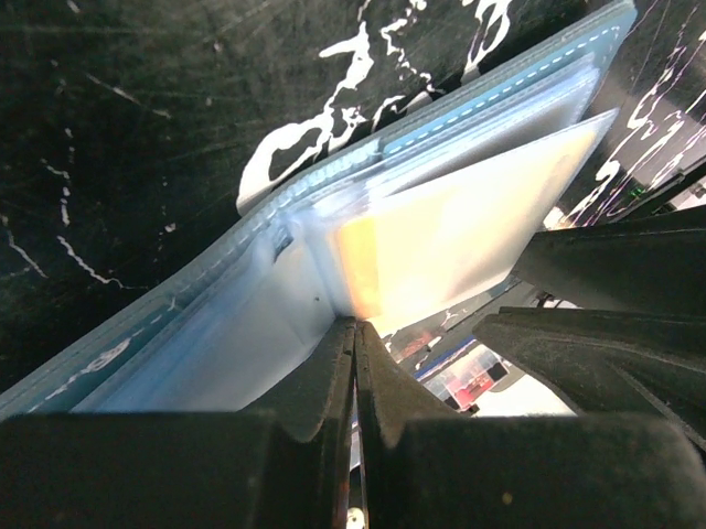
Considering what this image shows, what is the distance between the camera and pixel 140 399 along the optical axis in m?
0.081

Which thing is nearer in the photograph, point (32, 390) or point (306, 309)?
point (32, 390)

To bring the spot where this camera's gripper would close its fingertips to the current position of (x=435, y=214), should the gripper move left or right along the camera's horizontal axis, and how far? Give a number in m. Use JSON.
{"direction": "right", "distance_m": 0.018}

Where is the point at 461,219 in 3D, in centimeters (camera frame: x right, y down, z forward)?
(2.5, -1.0, 10.8)

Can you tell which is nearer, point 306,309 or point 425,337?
point 306,309

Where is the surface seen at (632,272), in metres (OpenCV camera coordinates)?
(0.083, 0.002, 0.139)

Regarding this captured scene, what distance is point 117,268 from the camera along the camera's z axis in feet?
0.237

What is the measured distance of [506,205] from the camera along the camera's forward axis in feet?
0.370

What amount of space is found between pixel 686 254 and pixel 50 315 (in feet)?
0.485

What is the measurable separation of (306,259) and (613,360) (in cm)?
8.6

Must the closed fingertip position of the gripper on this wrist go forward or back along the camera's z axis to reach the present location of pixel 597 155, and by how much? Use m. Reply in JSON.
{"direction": "forward", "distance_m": 0.029}

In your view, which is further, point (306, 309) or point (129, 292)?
point (306, 309)

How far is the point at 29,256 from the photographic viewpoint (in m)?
0.061

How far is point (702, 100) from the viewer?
8.21 inches

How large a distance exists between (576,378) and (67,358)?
0.415 ft

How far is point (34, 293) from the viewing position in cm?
6.6

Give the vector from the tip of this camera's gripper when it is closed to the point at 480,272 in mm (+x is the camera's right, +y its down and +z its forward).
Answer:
(41, -17, 0)

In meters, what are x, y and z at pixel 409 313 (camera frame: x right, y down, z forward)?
(0.018, 0.015, 0.150)

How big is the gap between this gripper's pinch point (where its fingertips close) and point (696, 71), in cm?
15.3

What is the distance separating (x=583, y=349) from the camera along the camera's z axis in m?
0.125

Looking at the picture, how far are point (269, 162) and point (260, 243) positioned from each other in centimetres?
1.5

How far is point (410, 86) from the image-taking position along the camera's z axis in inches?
3.12

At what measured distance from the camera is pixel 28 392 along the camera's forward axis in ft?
0.245

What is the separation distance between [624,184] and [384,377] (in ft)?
0.735

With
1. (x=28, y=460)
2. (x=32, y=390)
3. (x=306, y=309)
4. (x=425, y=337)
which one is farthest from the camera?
(x=425, y=337)

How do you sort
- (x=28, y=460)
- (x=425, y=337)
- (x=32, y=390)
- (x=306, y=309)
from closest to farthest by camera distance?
(x=28, y=460), (x=32, y=390), (x=306, y=309), (x=425, y=337)

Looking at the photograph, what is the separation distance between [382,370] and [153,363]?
44mm
